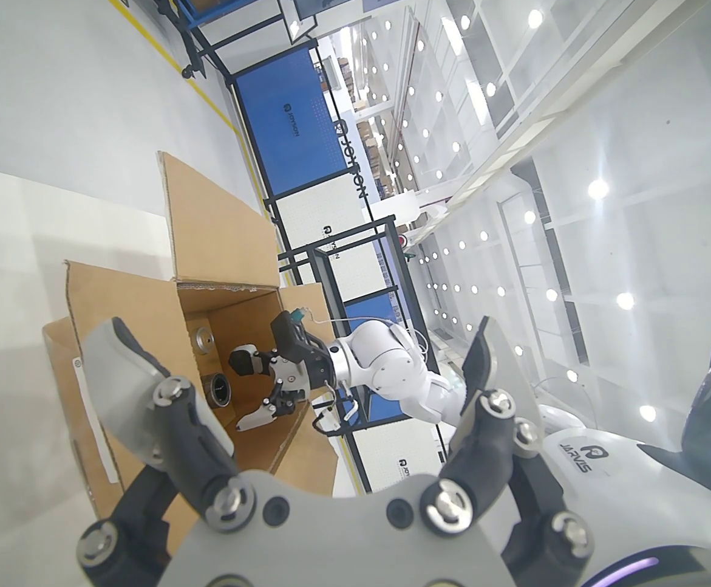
Of the two, point (320, 41) and point (493, 180), the one nearest the camera is point (320, 41).
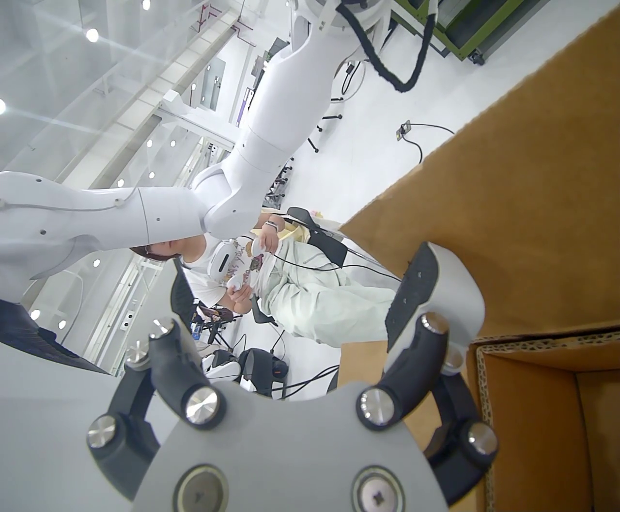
Of the two, point (326, 93) and point (156, 97), the one nearest the camera is point (326, 93).
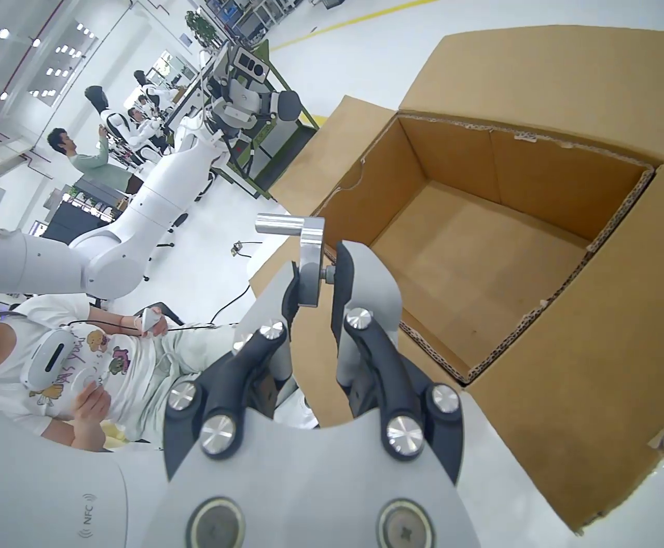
Of the two, point (479, 176) and point (250, 325), the one nearest the camera is point (250, 325).
